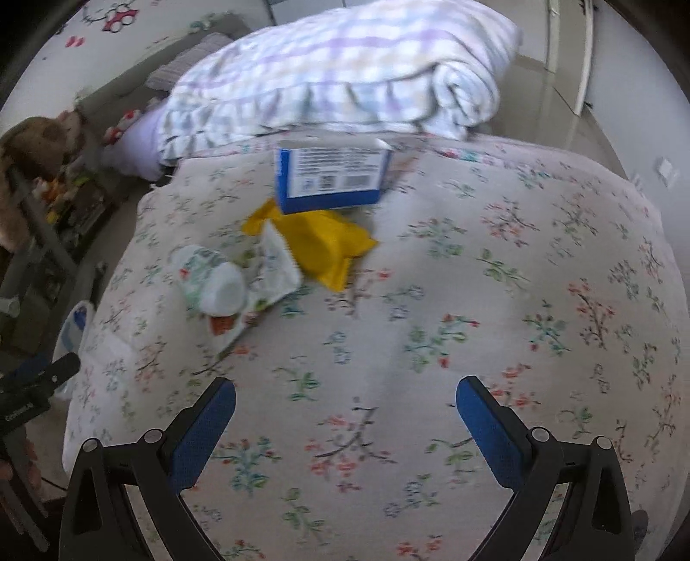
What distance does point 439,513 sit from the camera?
0.371 ft

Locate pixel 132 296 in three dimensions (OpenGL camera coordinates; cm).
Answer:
(-26.1, 0.9, -24.7)

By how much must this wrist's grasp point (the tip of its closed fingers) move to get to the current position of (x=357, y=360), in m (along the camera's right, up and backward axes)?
(0.006, 0.000, -0.038)

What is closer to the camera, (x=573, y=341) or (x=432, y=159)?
(x=573, y=341)

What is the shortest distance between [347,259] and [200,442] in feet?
0.512

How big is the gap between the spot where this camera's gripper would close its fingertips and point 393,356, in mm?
44

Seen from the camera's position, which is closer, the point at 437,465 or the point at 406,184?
the point at 437,465

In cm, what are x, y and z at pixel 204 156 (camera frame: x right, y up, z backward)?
(-23.9, 24.7, -34.9)

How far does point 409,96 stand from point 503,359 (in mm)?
250

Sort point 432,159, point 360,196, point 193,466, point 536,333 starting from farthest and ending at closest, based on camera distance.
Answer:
point 432,159, point 360,196, point 536,333, point 193,466

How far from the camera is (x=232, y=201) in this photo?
277mm

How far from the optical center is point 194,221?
0.277 metres

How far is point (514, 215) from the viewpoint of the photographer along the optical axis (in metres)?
0.194

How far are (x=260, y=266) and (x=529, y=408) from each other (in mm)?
229

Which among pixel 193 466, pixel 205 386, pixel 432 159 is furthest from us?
pixel 432 159

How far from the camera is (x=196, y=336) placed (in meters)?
0.202

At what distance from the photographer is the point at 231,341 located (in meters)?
0.182

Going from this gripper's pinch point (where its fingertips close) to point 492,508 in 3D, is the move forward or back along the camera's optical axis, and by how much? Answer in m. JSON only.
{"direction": "back", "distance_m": 0.023}

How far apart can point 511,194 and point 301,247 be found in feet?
0.672

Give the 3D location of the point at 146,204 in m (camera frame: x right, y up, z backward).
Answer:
(-0.341, 0.169, -0.336)

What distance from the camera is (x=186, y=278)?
202 mm

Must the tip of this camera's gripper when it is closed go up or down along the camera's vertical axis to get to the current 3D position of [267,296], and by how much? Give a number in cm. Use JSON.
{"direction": "up", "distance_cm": 4.2}

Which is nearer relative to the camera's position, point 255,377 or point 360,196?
point 255,377

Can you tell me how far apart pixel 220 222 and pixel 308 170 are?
14.6cm

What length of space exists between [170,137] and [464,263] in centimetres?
59.1

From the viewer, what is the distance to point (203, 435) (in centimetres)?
7.2

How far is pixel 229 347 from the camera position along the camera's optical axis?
7.48 inches
